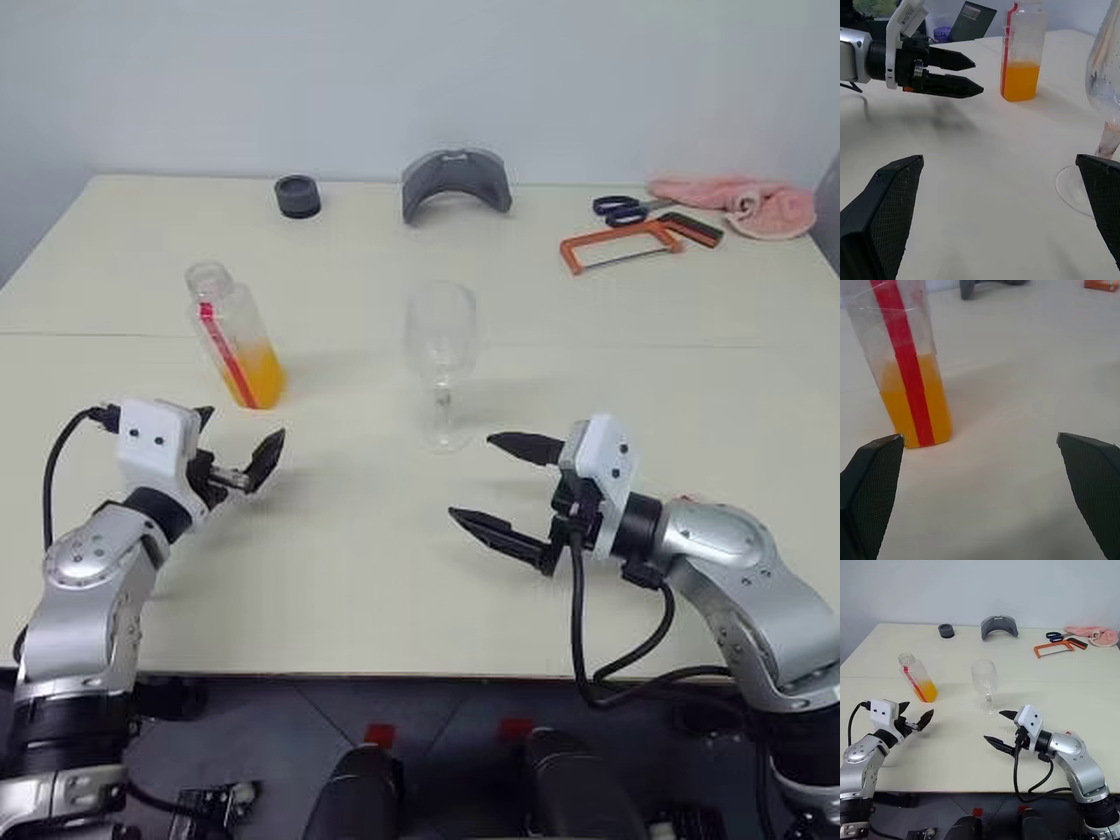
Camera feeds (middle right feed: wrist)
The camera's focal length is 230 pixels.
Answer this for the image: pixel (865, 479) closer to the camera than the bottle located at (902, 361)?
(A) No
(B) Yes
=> (B)
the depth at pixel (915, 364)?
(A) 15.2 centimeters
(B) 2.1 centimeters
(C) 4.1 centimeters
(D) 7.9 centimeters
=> (A)
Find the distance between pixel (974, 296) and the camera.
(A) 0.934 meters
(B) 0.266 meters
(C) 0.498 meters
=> (C)
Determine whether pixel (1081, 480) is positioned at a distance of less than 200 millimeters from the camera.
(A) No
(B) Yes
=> (B)
